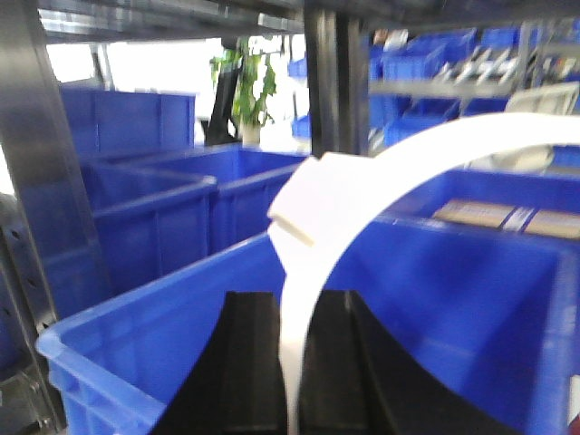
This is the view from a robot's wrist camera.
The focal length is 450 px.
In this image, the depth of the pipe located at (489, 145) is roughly 0.11 m.
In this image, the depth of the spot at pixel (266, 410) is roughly 0.08 m.
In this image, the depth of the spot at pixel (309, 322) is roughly 0.10 m.
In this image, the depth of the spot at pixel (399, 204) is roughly 0.79 m.
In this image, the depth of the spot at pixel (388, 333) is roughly 0.10 m.
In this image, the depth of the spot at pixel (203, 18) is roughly 0.99 m.
